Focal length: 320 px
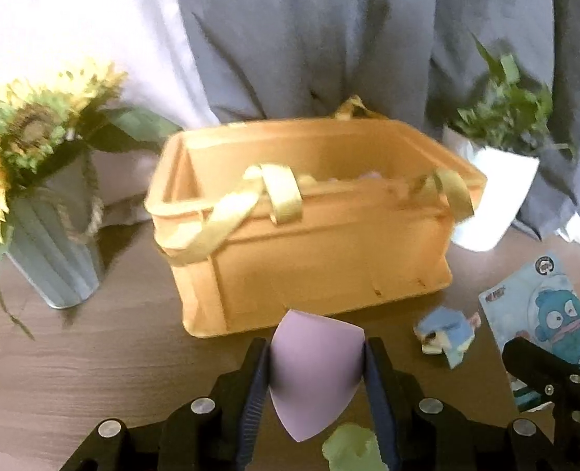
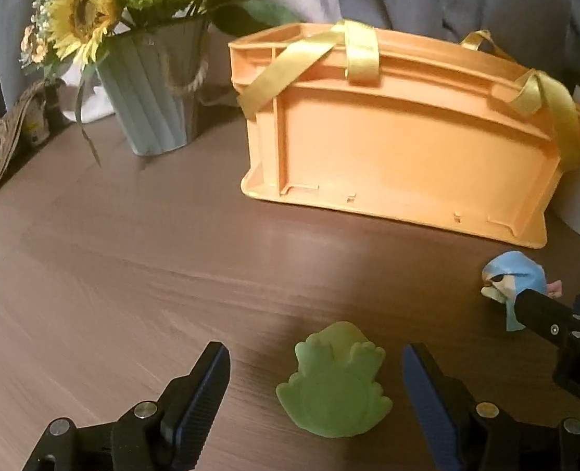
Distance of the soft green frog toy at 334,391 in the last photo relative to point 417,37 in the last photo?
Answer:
about 357 mm
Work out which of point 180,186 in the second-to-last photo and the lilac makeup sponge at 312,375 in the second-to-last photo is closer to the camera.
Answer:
the lilac makeup sponge at 312,375 in the second-to-last photo
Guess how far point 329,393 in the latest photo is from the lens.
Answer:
about 135 mm
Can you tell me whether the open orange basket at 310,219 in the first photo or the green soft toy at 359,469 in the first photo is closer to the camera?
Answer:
the green soft toy
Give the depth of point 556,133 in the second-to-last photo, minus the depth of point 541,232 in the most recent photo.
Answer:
133 mm
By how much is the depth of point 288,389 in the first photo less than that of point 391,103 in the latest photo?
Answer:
98 mm
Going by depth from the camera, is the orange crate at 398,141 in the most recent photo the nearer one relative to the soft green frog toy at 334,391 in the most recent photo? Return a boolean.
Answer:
false
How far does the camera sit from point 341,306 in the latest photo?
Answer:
about 206 mm
